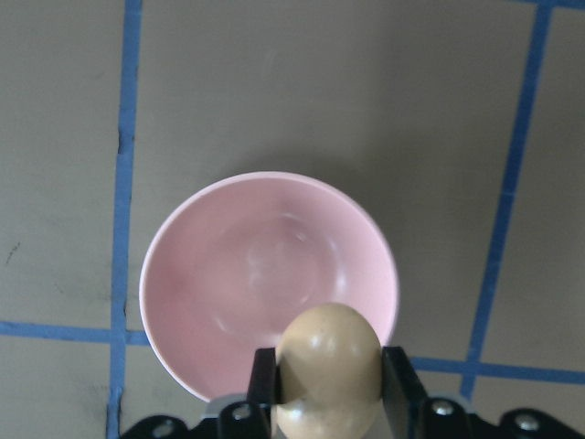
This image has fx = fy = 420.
Operator: If I'm looking through this camera, how far away is the spot at pixel [192, 320]?
1. 250 mm 2. 375 mm
Robot: 1.
Operator: Estimate the camera's range to the spot at pixel [228, 369].
1. 118 mm 2. 246 mm 3. 513 mm 4. 57 mm
Robot: 2.
Operator: what's the real distance the spot at pixel [225, 385] to the spot at pixel [253, 193]
1. 109 mm 2. 157 mm
Robot: 1.
Operator: 130 mm: is the spot at pixel [225, 385] farther than that from the camera?
1. No 2. Yes
Robot: 2.
Operator: Which lies at a shorter distance from the camera: the spot at pixel [441, 301] or the spot at pixel [201, 222]?
1. the spot at pixel [441, 301] 2. the spot at pixel [201, 222]
Robot: 2.
